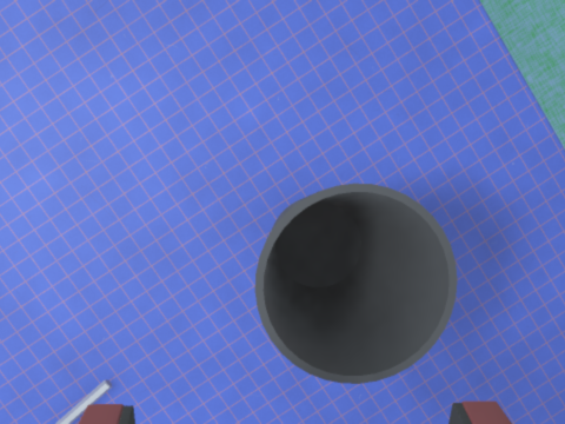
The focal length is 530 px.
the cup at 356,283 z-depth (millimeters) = 268
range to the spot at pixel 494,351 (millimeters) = 297
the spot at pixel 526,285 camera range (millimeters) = 295
